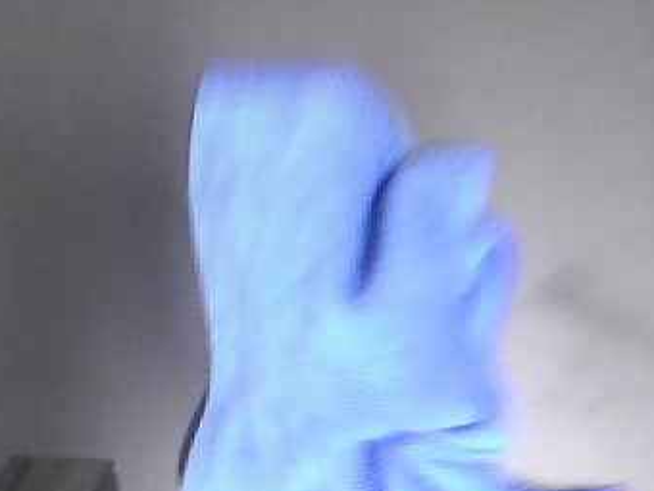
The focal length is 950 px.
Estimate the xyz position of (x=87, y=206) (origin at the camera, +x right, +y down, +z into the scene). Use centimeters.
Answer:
(-6.4, -1.0, 26.5)

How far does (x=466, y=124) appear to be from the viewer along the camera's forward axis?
0.885 ft

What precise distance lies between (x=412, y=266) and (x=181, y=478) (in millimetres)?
86

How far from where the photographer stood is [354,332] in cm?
26.5

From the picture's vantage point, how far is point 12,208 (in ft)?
0.87

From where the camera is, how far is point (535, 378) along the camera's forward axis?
0.27 metres

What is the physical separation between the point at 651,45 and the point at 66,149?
16.6cm

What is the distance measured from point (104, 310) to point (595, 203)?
5.50 inches

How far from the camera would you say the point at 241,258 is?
0.25m

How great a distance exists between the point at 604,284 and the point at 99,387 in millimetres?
143

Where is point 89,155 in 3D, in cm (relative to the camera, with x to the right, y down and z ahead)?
(-6.3, -2.4, 26.6)

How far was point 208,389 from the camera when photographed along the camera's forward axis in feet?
0.87

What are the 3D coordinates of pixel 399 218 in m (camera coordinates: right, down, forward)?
(0.020, -0.007, 0.262)

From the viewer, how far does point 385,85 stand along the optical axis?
26.9 centimetres

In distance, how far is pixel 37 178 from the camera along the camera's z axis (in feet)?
0.87

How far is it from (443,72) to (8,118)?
0.12m

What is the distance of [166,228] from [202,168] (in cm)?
2.7

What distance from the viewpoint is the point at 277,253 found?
253 millimetres
